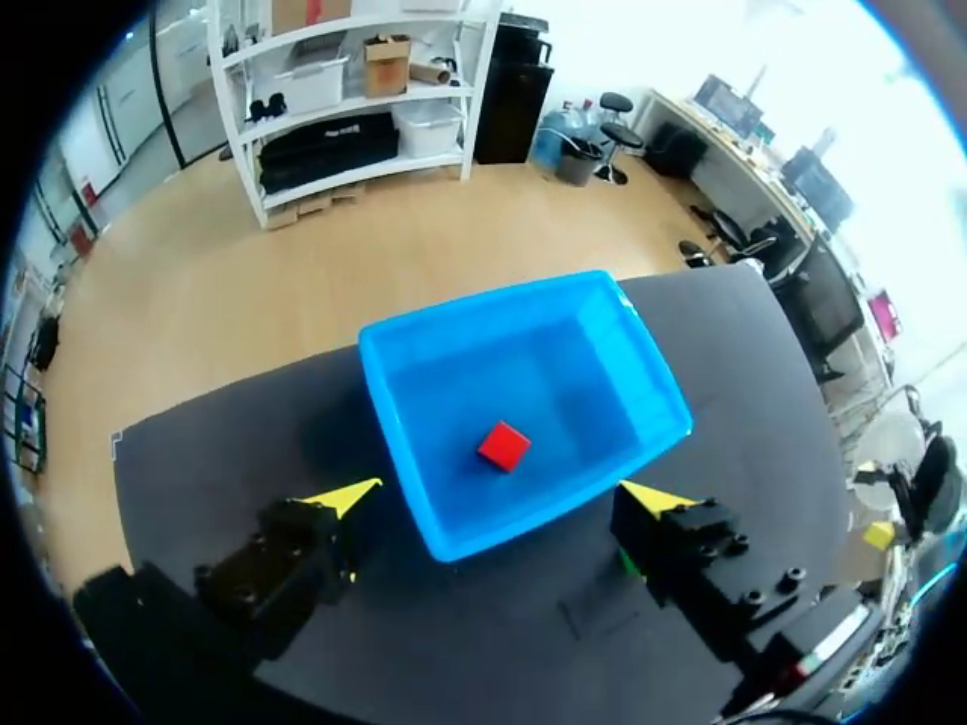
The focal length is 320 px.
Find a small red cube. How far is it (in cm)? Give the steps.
Location: (505, 446)
Edge pixels: (493, 463), (515, 430)
Apparent size = √((515 - 493)² + (463 - 430)²) = 40 px
Actual size ≈ 3.0 cm
Distance = focal length · actual size / apparent size = 320 · 3.0 / 40 = 24.0 cm
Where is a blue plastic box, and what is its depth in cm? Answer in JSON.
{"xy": [555, 358], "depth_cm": 30.9}
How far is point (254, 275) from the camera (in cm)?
106.6
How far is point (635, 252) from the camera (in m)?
1.521
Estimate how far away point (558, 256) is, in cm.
137.7
